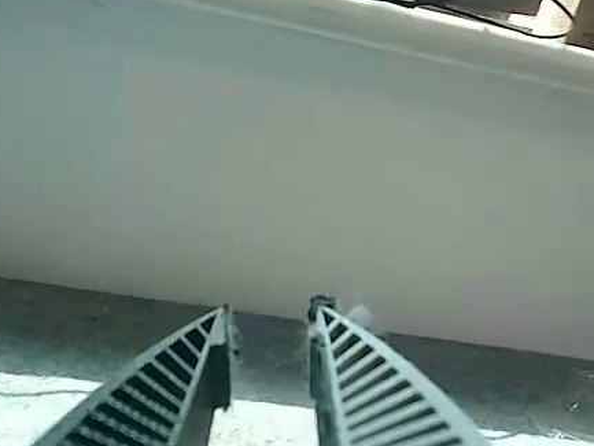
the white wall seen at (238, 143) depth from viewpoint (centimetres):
47.8
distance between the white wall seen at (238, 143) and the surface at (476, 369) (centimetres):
27.6
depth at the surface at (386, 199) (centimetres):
51.0
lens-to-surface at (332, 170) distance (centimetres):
49.5
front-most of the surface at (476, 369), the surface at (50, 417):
surface at (50, 417)
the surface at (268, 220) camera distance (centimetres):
50.4
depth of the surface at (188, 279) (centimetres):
51.5
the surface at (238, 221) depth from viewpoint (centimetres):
50.2
